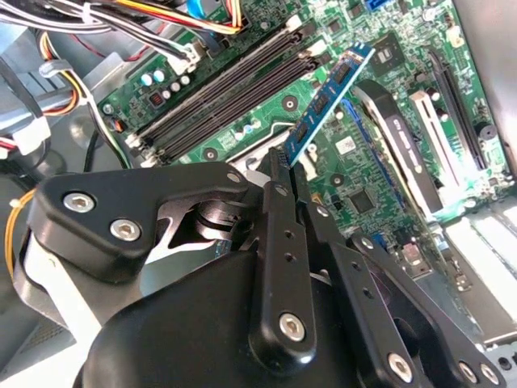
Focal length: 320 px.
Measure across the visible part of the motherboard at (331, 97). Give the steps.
Actual size ~ 27.4 cm
Edge pixels: (177, 34), (507, 170)
Apparent size = sqrt((507 - 177)**2 + (170 - 34)**2) = 357 px
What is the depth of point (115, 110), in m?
0.247
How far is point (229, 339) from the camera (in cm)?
6.5
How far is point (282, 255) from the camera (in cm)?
8.6
